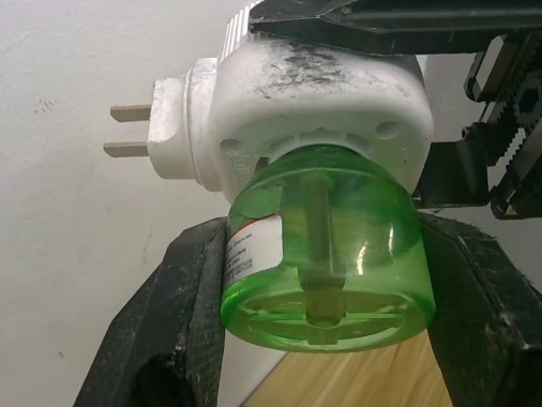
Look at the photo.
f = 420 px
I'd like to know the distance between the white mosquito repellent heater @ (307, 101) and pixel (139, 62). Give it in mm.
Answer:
183 millimetres
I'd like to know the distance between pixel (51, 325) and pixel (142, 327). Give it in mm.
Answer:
189 millimetres
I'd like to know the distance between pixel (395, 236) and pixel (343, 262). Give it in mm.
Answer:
13 millimetres
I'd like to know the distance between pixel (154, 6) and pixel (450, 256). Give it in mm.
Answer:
224 millimetres
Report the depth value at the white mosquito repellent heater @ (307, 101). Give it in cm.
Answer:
8.3 centimetres
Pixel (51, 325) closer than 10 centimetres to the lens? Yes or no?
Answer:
no
